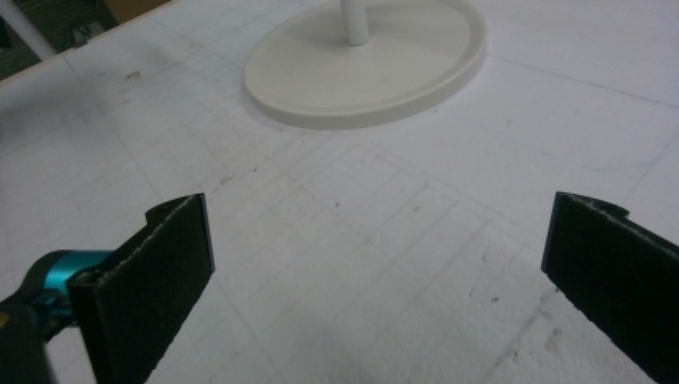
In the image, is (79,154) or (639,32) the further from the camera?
(79,154)

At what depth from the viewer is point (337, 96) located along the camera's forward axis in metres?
0.254

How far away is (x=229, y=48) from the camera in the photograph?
372 millimetres

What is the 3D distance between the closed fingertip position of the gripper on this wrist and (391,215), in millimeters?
78

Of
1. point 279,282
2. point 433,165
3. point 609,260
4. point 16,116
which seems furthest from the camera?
point 16,116

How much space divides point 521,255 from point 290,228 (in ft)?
0.384

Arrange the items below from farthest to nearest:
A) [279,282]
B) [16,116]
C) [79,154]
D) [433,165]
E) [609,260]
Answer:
[16,116], [79,154], [433,165], [279,282], [609,260]

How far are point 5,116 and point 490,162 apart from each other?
0.486 m

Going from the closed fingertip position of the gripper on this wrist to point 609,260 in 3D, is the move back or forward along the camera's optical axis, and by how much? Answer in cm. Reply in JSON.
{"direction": "back", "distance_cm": 4.0}

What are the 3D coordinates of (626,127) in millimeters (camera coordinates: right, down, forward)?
(160, -36, 193)

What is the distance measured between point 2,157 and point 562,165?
1.473ft

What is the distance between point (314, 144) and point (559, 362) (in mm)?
176

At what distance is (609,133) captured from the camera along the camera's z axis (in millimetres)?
193

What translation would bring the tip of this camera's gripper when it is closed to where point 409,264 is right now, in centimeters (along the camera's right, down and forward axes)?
(2.4, 2.9, 5.5)

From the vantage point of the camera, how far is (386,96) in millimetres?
241

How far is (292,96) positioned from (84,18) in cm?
251.8

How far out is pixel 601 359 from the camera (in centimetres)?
12.7

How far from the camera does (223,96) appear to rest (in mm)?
308

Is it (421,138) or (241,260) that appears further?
(421,138)

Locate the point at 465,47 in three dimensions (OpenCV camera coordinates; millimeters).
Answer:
(94, -108, 261)

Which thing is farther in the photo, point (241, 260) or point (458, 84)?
point (458, 84)

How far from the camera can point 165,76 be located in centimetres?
36.0

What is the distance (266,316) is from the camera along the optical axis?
16.5 cm

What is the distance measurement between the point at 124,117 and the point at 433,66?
0.909ft

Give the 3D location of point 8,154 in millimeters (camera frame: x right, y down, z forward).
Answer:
(-306, -34, 320)

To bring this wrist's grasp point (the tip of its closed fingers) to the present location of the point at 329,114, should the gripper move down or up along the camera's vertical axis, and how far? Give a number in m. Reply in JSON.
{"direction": "up", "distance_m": 0.059}

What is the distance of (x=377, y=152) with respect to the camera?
8.72 inches
